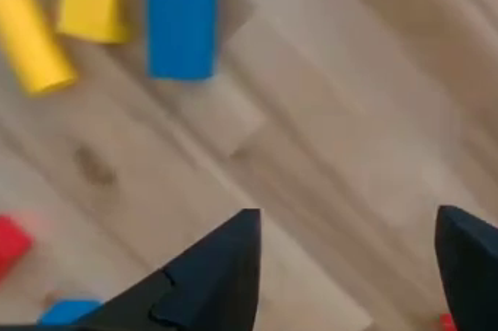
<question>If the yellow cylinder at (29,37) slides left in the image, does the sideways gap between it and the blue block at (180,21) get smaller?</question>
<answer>No</answer>
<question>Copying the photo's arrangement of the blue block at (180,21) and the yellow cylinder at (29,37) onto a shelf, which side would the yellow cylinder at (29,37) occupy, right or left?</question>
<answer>Left</answer>
